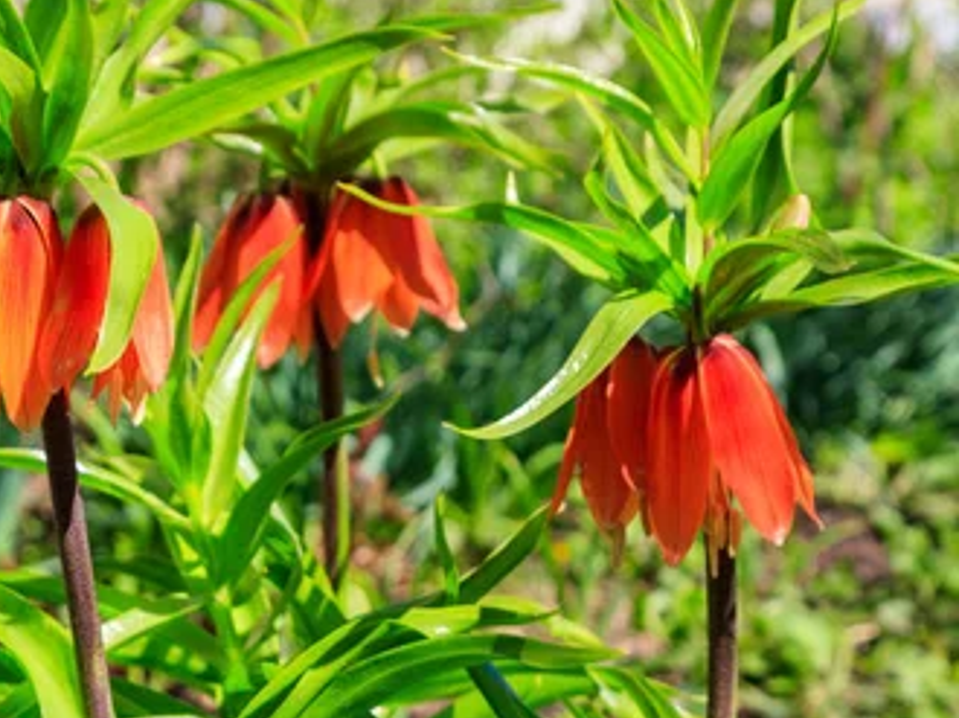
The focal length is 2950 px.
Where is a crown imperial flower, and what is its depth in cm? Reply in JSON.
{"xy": [687, 449], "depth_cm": 95.4}
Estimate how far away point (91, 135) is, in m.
0.915
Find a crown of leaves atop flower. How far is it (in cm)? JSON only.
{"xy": [358, 91], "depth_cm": 117.9}
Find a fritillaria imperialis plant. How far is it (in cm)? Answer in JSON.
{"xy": [312, 196], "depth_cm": 119.2}
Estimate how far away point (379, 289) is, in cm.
119.6
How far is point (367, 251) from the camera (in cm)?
118.3
